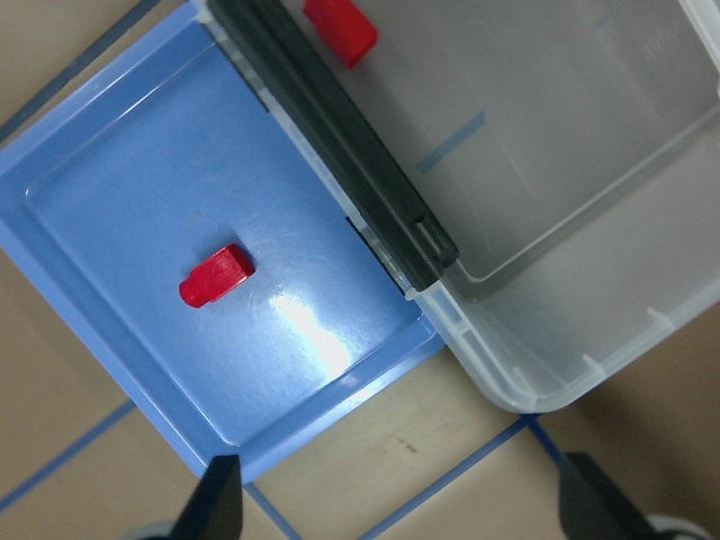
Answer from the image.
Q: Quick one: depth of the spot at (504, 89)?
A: I'd say 430 millimetres.
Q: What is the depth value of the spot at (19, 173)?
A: About 412 millimetres from the camera.
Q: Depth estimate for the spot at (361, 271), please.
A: The camera is 448 millimetres from the spot at (361, 271).
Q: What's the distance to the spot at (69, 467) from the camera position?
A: The depth is 465 millimetres.
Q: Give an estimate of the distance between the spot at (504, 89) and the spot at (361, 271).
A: 193 millimetres
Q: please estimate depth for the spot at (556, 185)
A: Depth: 444 millimetres.
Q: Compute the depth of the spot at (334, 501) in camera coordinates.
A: Roughly 479 millimetres.
